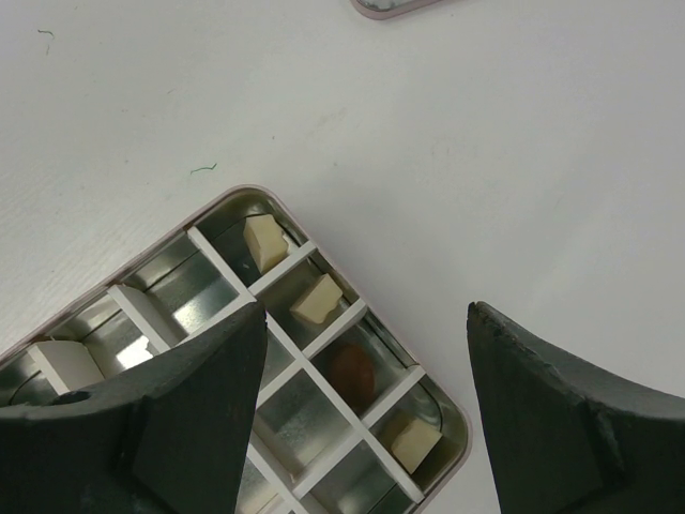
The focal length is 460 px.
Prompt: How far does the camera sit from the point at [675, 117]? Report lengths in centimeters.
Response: 35.1 cm

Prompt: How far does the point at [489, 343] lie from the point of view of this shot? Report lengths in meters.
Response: 0.119 m

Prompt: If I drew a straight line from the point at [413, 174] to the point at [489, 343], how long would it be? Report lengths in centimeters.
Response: 21.2 cm

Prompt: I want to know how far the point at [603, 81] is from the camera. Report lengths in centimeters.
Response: 35.0 cm

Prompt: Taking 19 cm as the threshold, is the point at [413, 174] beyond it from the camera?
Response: yes

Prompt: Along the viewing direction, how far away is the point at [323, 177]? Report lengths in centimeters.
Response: 30.7 cm

